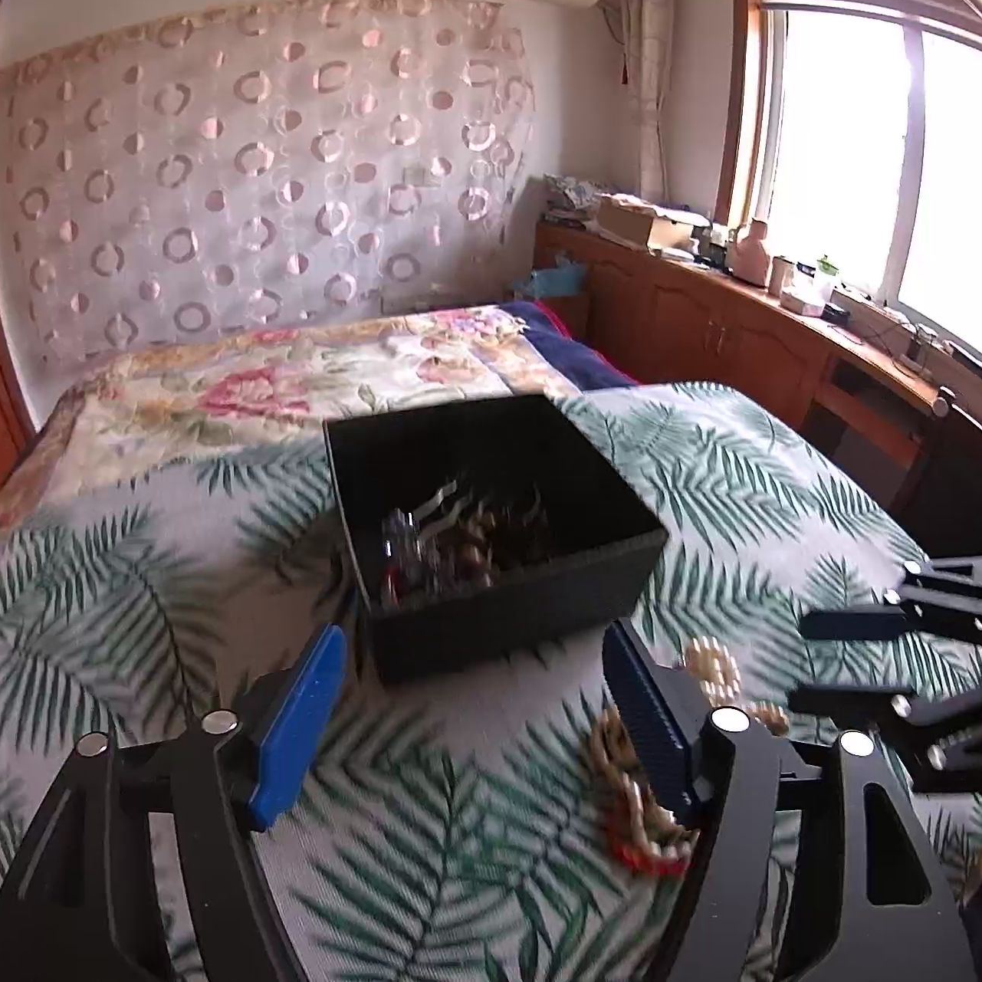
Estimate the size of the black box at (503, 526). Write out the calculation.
Real span ≈ 15.1 cm
Edge pixels: (350, 554), (642, 501)
Span in pixels = √((642 - 350)² + (554 - 501)²) = 297 px
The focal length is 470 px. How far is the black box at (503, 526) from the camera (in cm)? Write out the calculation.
Depth = focal length · real span / span in pixels = 470 · 15.1 / 297 = 23.9 cm
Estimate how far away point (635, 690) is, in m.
0.092
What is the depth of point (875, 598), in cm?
23.4
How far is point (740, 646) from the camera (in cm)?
21.1
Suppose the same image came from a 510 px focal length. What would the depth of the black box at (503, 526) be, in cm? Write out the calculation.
Depth = focal length · real span / span in pixels = 510 · 15.1 / 297 = 25.9 cm
